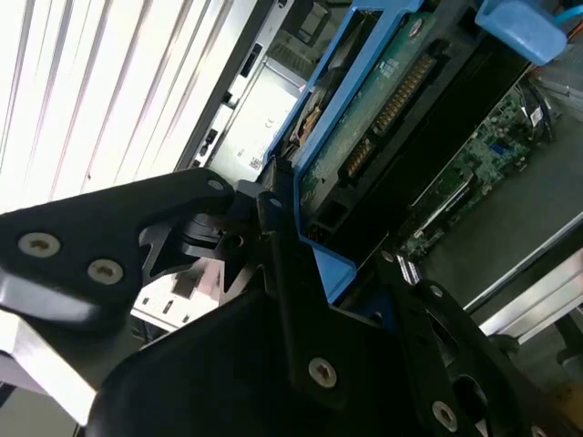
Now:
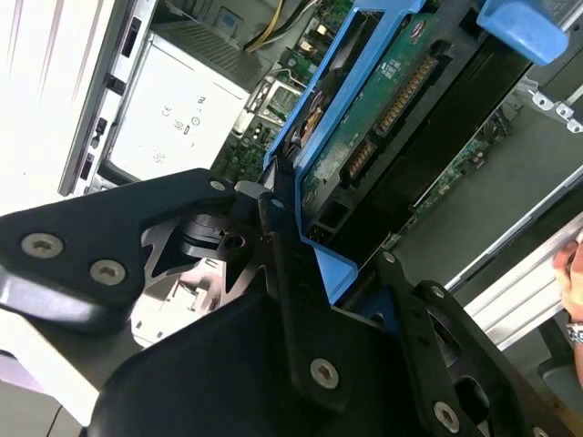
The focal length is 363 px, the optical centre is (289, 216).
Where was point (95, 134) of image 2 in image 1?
[204, 143]
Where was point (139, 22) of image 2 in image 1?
[260, 47]
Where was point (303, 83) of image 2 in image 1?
hidden
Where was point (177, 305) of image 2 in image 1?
hidden
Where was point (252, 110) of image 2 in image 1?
hidden
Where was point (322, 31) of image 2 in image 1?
hidden
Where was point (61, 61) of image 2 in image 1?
[137, 72]
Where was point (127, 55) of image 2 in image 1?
[245, 76]
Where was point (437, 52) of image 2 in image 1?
moved
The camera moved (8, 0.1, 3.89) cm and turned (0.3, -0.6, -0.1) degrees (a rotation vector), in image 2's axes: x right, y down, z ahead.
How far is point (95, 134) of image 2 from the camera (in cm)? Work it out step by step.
Match in image 1: (204, 143)
Lens distortion: small
With the camera's turn undone = (204, 143) rotated by (-0.3, 0.6, 0.1) degrees = (208, 145)
Shift in x = 208 - 95 = 113 px
Pixels from centre = 208 - 289 = -81 px
Depth = (focal length * move right - pixels from centre * move ahead) / shift = (363 * 8 - (-81) * 3.89) / 113 = (2904 - (-315.09)) / 113 = 3219.09 / 113 = 28.5 cm
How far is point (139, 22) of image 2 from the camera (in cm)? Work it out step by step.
Match in image 1: (260, 47)
Lens distortion: small
With the camera's turn undone = (260, 47) rotated by (-0.3, 0.6, 0.1) degrees = (264, 49)
Shift in x = 264 - 139 = 125 px
Pixels from centre = 264 - 289 = -25 px
Depth = (focal length * move right - pixels from centre * move ahead) / shift = (363 * 8 - (-25) * 3.89) / 125 = (2904 - (-97.25)) / 125 = 3001.25 / 125 = 24.0 cm
